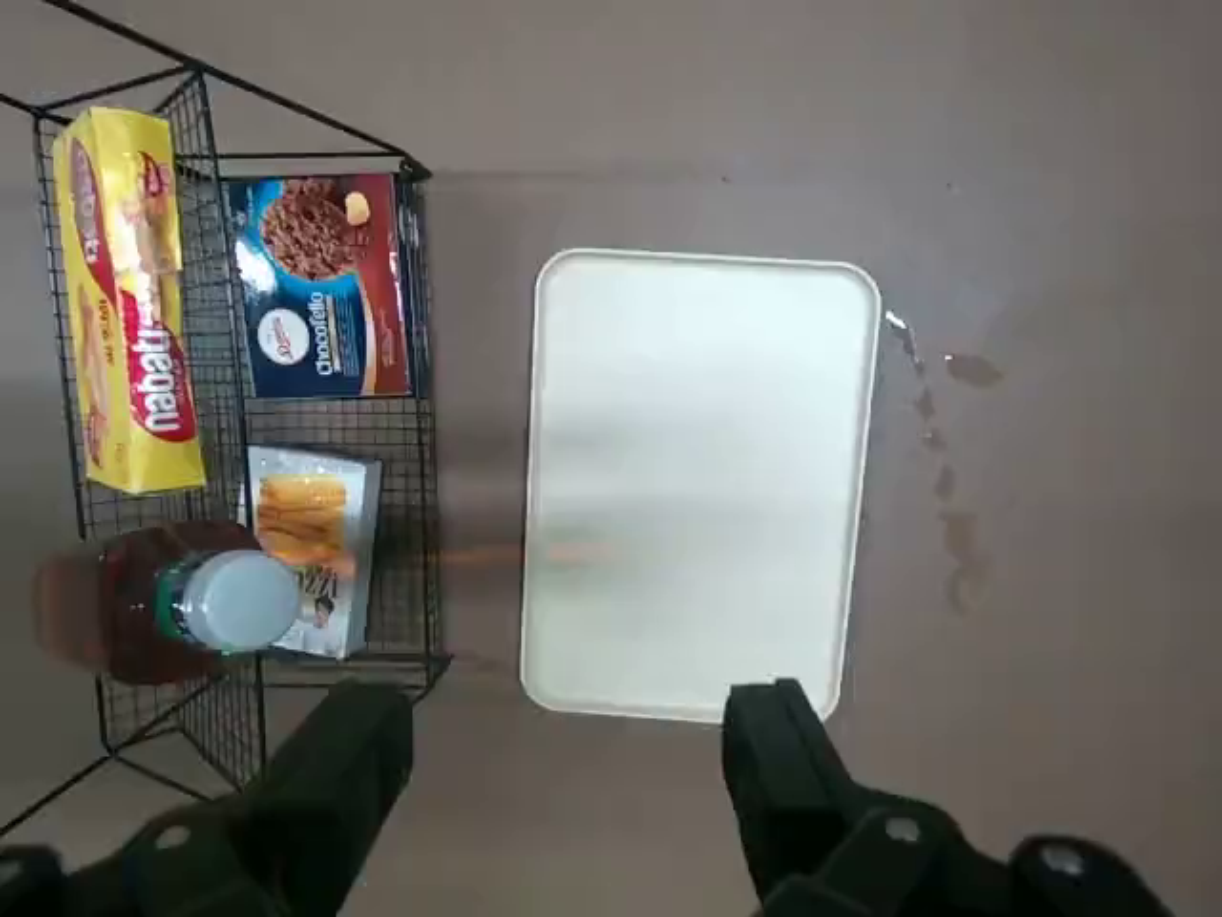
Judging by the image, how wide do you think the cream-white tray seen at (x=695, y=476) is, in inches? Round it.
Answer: About 11 in.
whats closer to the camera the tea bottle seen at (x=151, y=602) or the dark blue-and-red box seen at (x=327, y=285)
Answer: The tea bottle.
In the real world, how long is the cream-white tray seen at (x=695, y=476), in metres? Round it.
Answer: About 0.39 m.
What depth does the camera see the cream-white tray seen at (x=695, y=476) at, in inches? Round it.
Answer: About 24 in.
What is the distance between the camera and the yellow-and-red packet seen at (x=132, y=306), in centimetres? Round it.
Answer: About 38 cm.
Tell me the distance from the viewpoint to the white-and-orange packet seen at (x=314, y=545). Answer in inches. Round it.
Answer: About 22 in.
